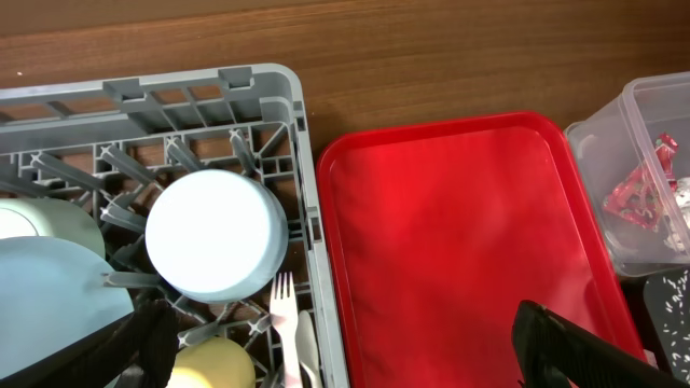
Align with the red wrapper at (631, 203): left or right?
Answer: right
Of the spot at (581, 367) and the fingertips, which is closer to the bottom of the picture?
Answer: the spot at (581, 367)
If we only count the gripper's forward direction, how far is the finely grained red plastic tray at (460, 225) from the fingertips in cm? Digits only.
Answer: 26.2
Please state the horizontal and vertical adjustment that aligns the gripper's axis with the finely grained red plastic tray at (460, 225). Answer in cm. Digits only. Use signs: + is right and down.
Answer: 12.7, 12.8
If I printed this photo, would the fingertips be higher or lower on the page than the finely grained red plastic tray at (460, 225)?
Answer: lower
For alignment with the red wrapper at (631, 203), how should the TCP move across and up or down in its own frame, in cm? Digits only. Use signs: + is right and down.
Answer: 31.0, 10.1
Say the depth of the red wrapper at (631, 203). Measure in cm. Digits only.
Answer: 37.6
